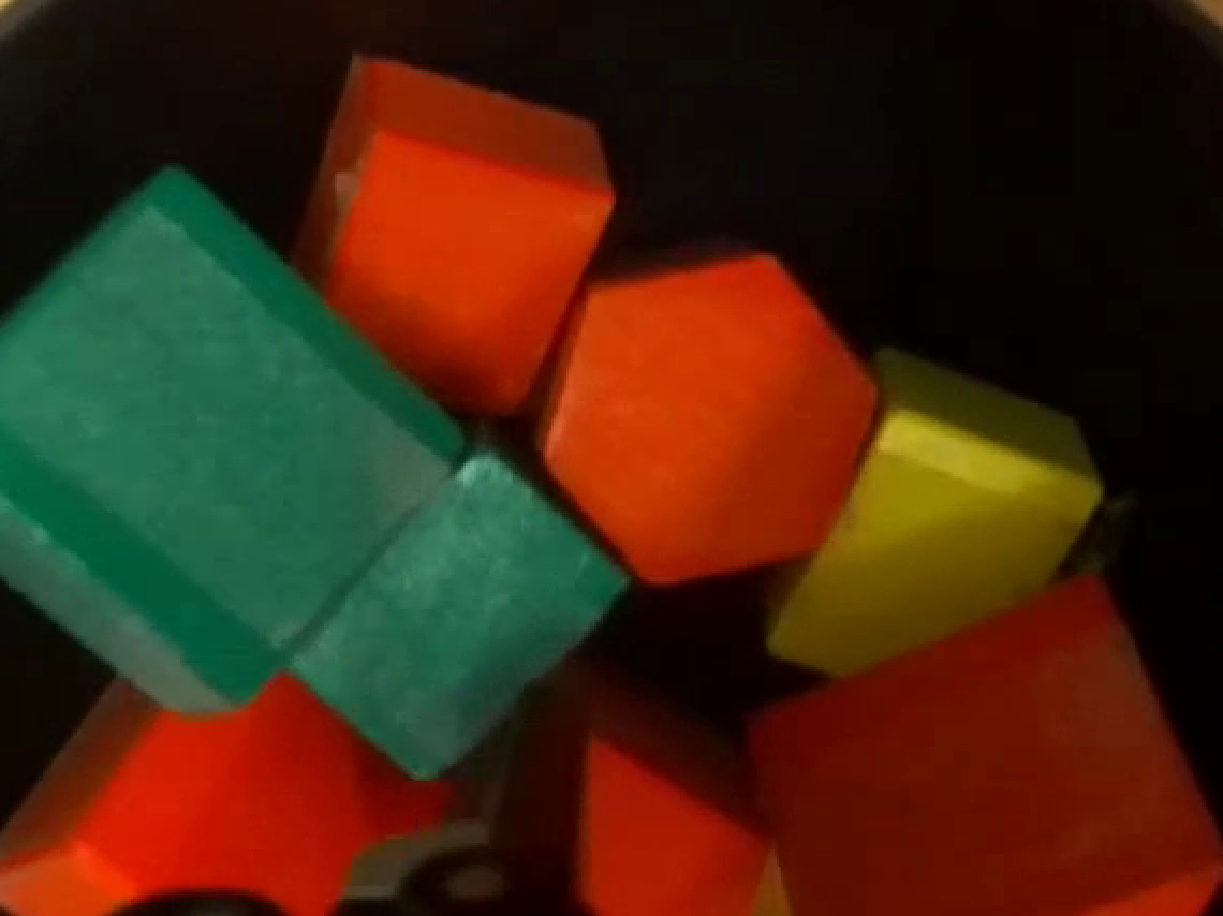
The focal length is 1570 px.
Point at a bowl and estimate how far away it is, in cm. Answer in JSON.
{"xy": [912, 97], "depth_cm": 16.8}
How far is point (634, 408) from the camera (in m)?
0.171
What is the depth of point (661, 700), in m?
0.205
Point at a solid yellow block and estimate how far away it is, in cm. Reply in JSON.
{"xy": [970, 505], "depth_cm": 18.0}
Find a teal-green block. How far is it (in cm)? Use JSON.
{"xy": [170, 451], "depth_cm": 15.0}
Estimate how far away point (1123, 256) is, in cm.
16.7
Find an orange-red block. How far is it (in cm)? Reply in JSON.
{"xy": [998, 848], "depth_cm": 16.8}
